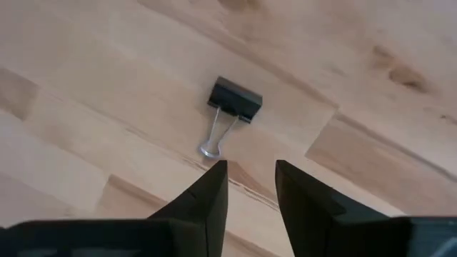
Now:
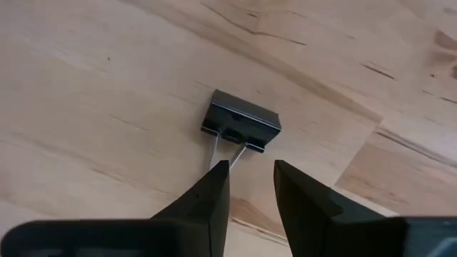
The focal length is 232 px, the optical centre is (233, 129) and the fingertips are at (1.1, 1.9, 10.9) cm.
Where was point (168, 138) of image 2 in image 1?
[182, 108]
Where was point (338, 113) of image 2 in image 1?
[306, 99]
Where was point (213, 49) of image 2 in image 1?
[220, 49]
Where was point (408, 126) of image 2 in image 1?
[358, 113]
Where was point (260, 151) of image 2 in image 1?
[248, 122]
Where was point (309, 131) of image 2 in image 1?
[284, 111]
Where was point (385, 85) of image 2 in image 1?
[340, 81]
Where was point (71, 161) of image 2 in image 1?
[111, 121]
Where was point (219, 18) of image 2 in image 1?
[225, 29]
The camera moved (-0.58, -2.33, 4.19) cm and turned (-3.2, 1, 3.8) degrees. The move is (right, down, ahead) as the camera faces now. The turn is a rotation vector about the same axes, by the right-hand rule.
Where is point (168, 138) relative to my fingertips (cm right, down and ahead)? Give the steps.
In image 1: (182, 108)
Lens distortion: small
With the camera's turn undone = (182, 108) rotated by (3.2, -1, -3.8) degrees = (176, 98)
Disparity in y = 98 - 138 = -40 px
Pixels from centre = 98 - 129 = -31 px
Depth = (focal length * move down - pixels from centre * move ahead) / disparity = (232 * (-2.33) - (-31) * 4.19) / (-40) = (-540.56 - (-129.89)) / (-40) = -410.67 / (-40) = 10.3 cm
Right of the camera = (x - centre x) * depth / focal length = (168 - 233) * 10.3 / 232 = -2.9 cm
Down from the camera = (y - centre y) * depth / focal length = (138 - 129) * 10.3 / 232 = 0.4 cm
From the fingertips = (right, down, depth) - fingertips = (-2.9, 0.4, 10.3) - (1.1, 1.9, 10.9) = (-4.0, -1.5, -0.6) cm
If I closed now, would that point be between the fingertips? maybe
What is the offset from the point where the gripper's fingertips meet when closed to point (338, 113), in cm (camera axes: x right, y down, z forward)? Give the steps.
In image 1: (306, 99)
Lens distortion: small
With the camera's turn undone = (306, 99) rotated by (3.2, -1, -3.8) degrees = (300, 81)
Disparity in x = 300 - 338 = -38 px
Pixels from centre = 300 - 233 = 67 px
Depth = (focal length * move right - pixels from centre * move ahead) / disparity = (232 * (-0.58) - 67 * 4.19) / (-38) = (-134.56 - 280.73) / (-38) = -415.29 / (-38) = 10.9 cm
Right of the camera = (x - centre x) * depth / focal length = (338 - 233) * 10.9 / 232 = 4.9 cm
Down from the camera = (y - centre y) * depth / focal length = (113 - 129) * 10.9 / 232 = -0.8 cm
From the fingertips = (right, down, depth) - fingertips = (4.9, -0.8, 10.9) - (1.1, 1.9, 10.9) = (3.8, -2.7, 0.0) cm
If I closed now, would that point be between the fingertips? no
